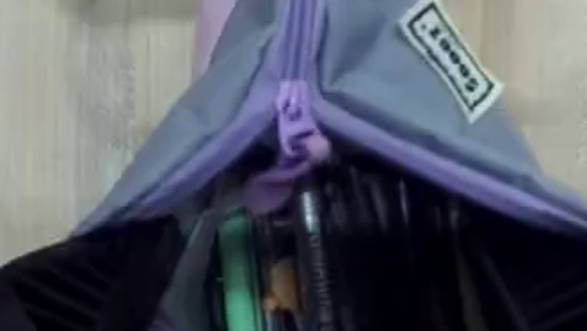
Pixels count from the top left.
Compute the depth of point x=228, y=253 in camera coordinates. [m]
0.21m, roughly.
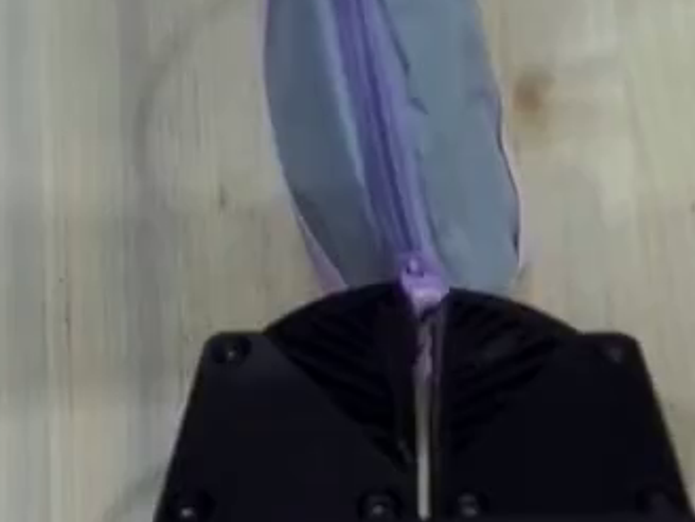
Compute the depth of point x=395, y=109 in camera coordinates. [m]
0.19m, roughly.
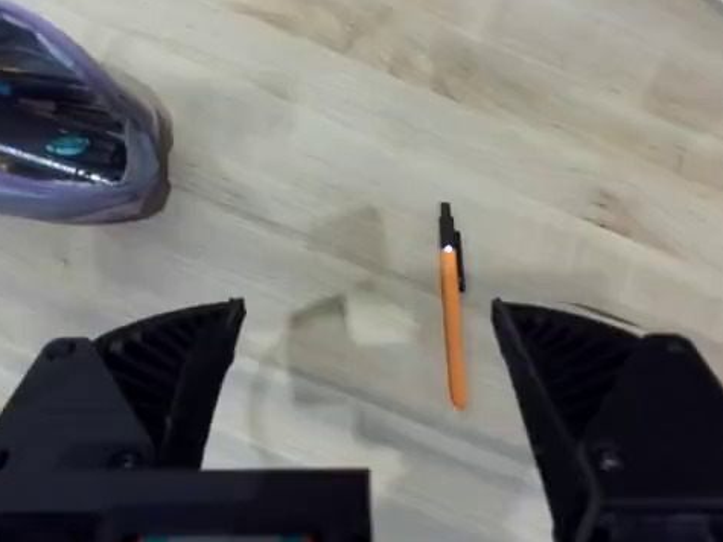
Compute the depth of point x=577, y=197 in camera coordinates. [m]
0.40m, roughly.
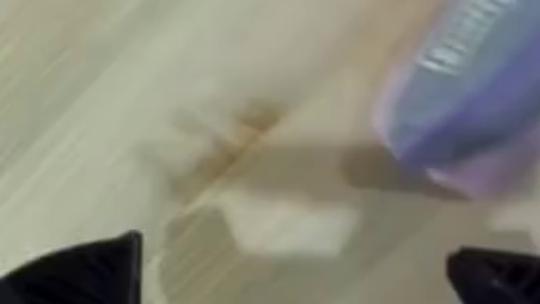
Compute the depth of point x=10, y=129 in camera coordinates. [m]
0.40m, roughly.
